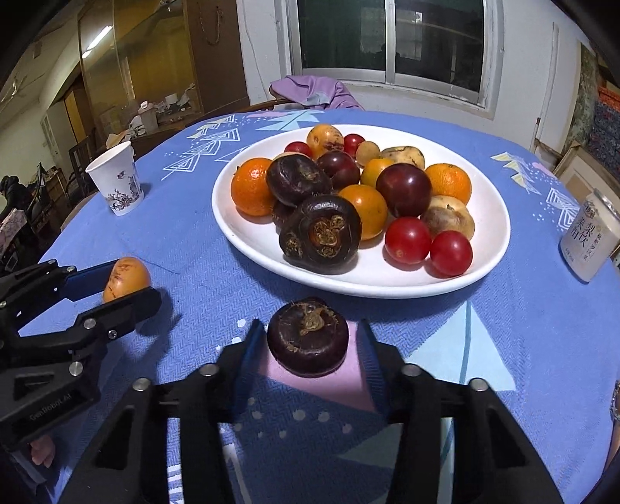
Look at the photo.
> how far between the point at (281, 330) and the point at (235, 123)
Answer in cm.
Around 47.7 centimeters
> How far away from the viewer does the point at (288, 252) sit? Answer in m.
Around 0.139 meters
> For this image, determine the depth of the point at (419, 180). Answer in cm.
Around 13.7 centimeters
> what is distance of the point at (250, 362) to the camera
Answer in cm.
Around 9.8 centimeters
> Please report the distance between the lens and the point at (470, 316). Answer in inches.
Around 5.1 inches
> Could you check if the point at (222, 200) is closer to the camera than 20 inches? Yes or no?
Yes
